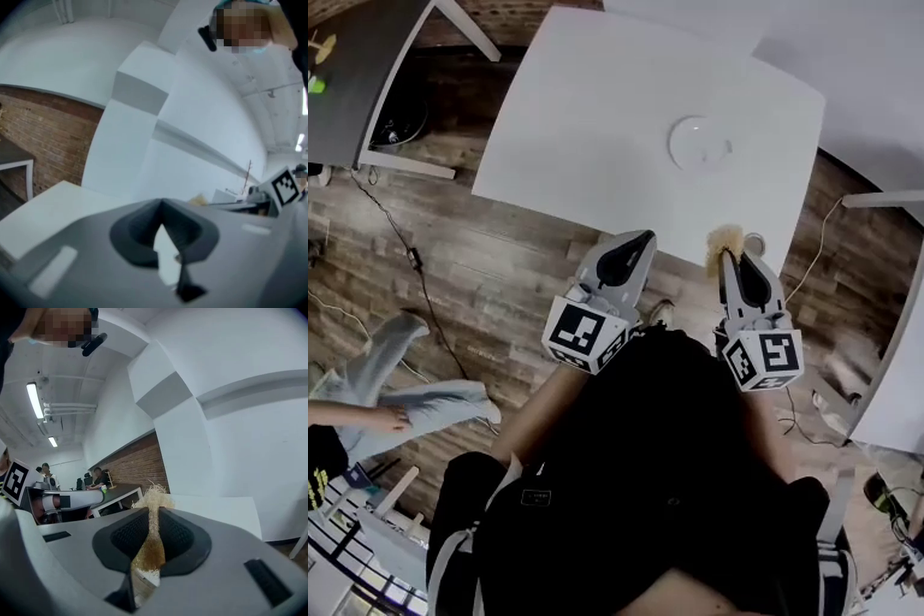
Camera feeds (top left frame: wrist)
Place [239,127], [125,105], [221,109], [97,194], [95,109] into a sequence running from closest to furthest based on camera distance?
1. [97,194]
2. [125,105]
3. [95,109]
4. [221,109]
5. [239,127]

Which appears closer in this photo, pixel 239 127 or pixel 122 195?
pixel 122 195

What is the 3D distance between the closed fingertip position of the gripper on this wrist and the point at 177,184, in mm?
1020

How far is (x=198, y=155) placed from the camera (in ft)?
3.722

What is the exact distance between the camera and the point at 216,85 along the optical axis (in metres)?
1.059

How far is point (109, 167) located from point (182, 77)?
4.076ft

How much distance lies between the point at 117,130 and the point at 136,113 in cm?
20.2

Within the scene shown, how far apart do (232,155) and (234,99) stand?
1.157 m

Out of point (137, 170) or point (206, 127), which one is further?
point (206, 127)

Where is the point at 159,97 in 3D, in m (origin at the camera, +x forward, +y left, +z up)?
(0.615, -0.034, 0.423)

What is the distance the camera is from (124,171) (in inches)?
26.59

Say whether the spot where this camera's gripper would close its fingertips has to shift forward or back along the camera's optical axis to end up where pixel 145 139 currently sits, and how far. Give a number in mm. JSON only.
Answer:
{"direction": "forward", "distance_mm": 606}

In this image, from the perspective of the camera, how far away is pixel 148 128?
72.1 cm

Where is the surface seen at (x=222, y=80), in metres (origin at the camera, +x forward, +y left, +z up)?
(1.138, -1.264, 1.398)

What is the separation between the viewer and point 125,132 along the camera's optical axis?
2.195 feet

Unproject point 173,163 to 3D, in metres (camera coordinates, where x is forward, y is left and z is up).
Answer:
(1.016, -0.223, -0.114)

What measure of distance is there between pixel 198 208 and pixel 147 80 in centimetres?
74.5

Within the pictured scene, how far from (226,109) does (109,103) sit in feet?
5.442

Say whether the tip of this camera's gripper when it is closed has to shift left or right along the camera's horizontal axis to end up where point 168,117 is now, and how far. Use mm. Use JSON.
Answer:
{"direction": "right", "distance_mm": 113}

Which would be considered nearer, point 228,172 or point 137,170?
point 137,170

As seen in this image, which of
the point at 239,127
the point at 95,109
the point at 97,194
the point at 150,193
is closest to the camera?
the point at 97,194

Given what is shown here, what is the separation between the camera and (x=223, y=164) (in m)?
1.349

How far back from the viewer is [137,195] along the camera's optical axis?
0.899 m

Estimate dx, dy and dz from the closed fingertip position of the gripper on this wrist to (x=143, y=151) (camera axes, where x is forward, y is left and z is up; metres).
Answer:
(0.603, 0.104, 0.070)

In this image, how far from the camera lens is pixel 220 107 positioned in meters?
1.069

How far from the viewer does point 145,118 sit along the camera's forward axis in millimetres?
710

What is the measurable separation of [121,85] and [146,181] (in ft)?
2.893
